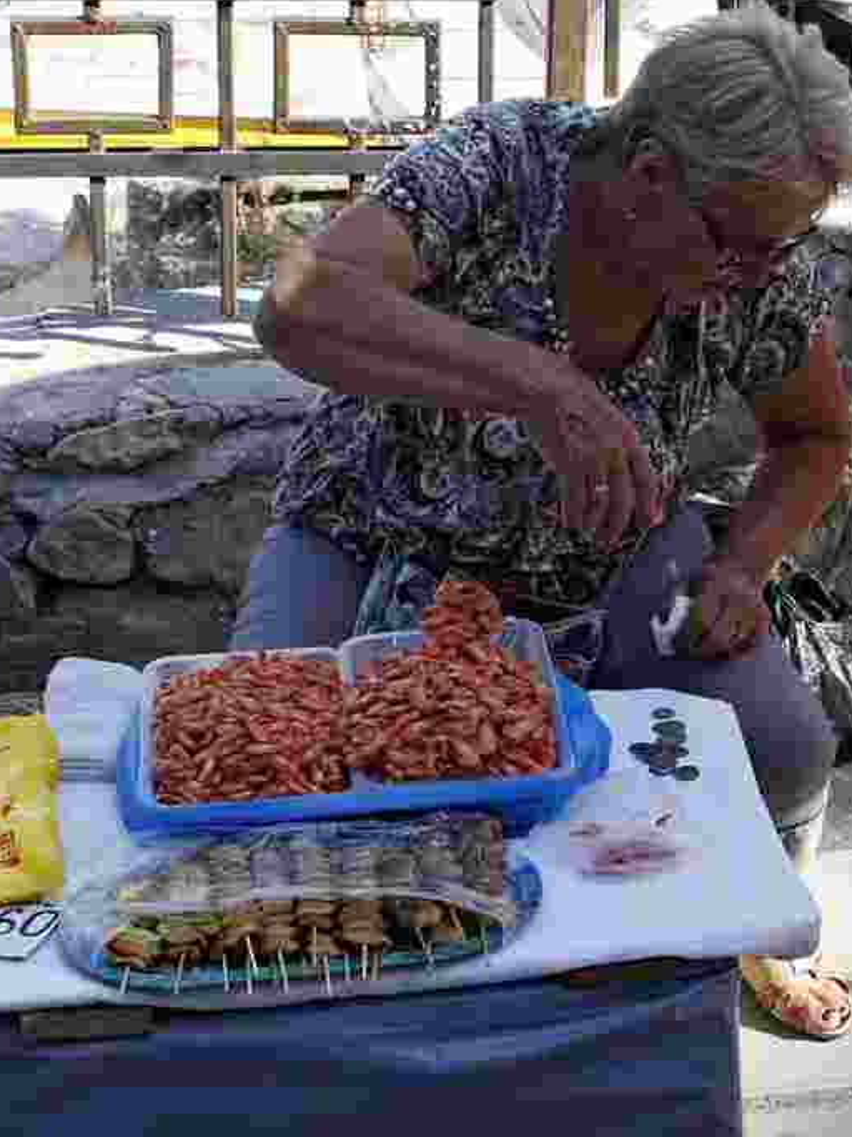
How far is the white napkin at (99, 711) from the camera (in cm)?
243.8
